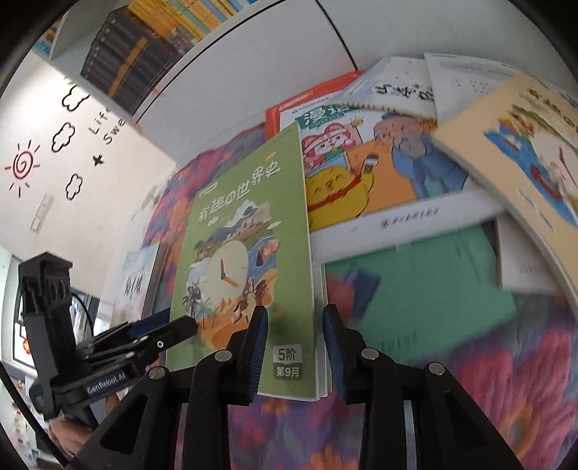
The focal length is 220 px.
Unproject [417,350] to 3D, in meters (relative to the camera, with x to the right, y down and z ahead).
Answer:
(0.069, 0.051, 0.100)

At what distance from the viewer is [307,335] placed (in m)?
0.116

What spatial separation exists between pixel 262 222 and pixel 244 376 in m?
0.126

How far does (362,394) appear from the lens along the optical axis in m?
0.063

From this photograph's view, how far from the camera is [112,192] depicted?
1.161 m

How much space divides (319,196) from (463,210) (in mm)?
109

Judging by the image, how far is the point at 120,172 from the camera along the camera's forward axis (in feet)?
3.927

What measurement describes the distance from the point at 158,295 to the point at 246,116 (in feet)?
1.161

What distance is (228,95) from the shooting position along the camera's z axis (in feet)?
1.047

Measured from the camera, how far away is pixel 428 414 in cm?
4.6

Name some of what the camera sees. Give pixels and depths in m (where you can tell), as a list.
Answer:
- teal book (415,289): 0.113 m
- cartoon book (380,163): 0.153 m
- beige book (524,155)

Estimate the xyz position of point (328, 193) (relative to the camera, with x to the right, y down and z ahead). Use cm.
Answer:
(2.9, -4.9, 16.7)

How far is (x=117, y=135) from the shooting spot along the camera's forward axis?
111.6 cm

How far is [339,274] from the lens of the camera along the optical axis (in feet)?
0.464

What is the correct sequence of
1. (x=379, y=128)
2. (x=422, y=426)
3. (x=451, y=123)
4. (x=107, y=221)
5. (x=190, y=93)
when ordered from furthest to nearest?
(x=107, y=221), (x=190, y=93), (x=379, y=128), (x=451, y=123), (x=422, y=426)

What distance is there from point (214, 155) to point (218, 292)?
28.7 centimetres

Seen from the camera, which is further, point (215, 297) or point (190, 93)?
point (190, 93)

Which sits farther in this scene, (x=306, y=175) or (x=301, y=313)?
(x=306, y=175)
